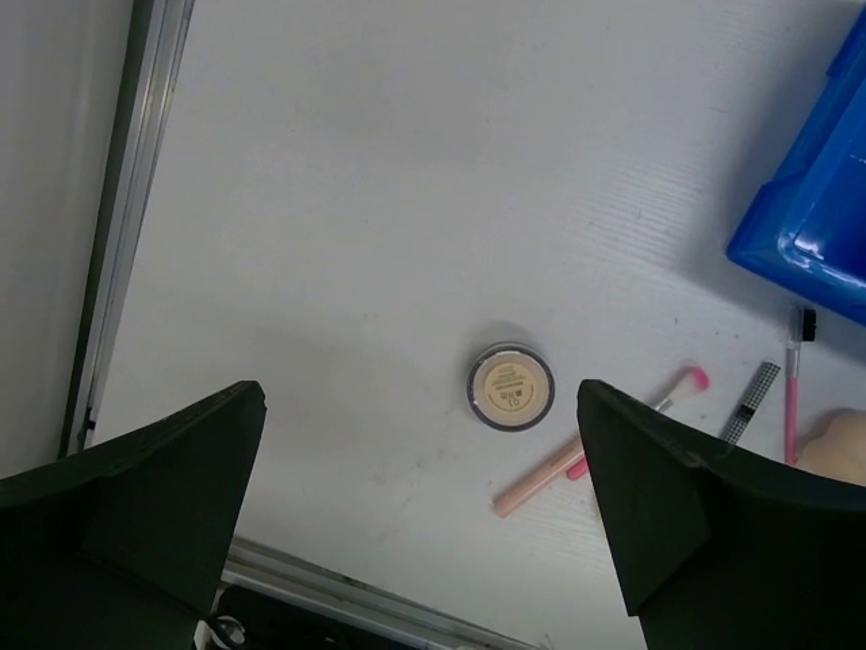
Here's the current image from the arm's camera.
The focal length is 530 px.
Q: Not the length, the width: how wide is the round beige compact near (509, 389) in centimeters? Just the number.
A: 6
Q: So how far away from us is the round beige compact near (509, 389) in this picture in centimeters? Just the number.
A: 37
